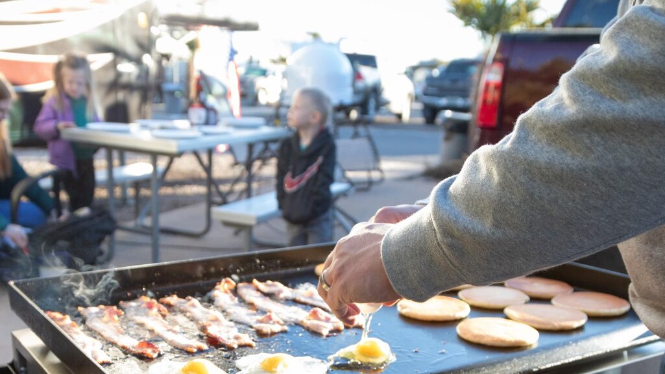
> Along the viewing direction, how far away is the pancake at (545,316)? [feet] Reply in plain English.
5.4 feet from the camera.
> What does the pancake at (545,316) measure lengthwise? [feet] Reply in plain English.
Approximately 0.4 feet.
